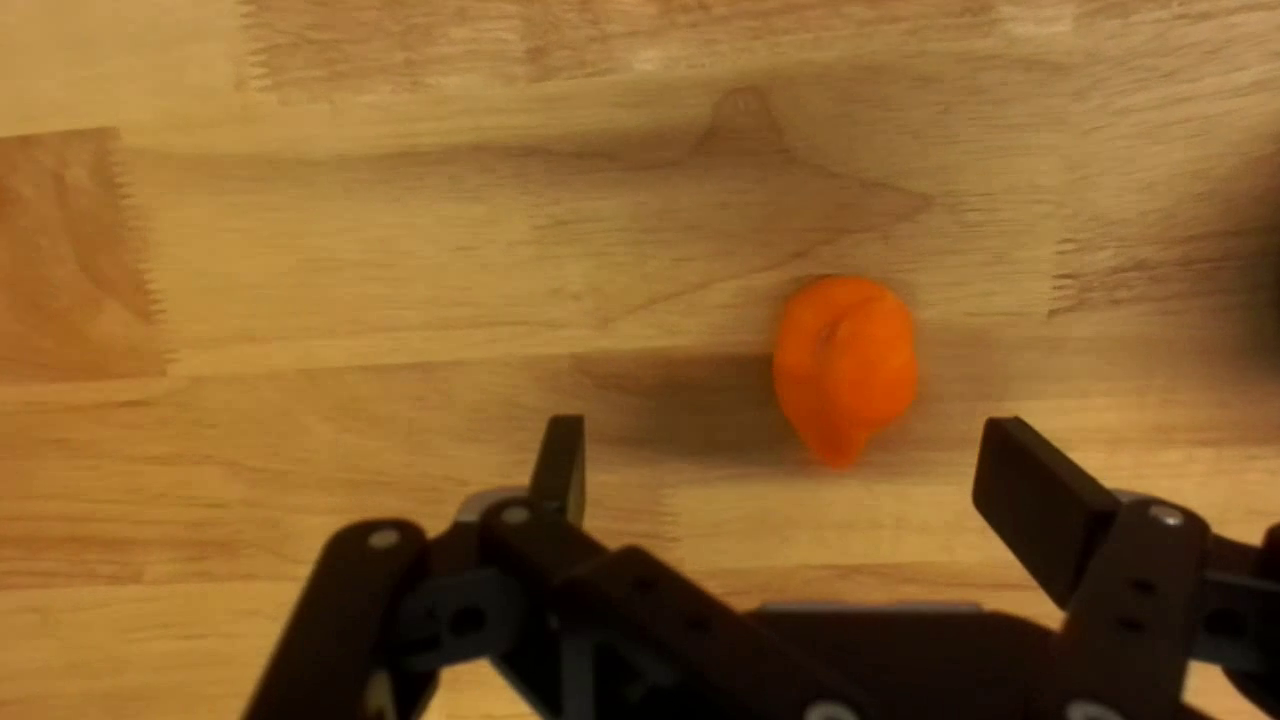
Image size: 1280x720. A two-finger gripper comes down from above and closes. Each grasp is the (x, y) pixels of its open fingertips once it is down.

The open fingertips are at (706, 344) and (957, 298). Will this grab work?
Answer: Yes

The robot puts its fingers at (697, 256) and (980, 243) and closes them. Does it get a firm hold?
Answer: No

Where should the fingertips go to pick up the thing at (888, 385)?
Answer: [[731, 369], [938, 342]]

